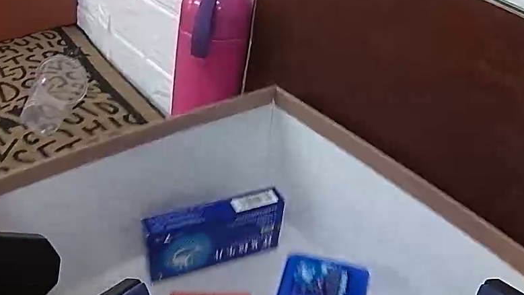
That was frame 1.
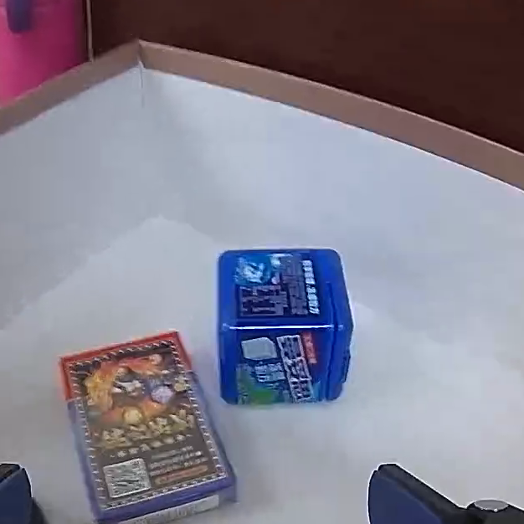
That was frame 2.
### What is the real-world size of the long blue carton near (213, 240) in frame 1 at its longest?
108 mm

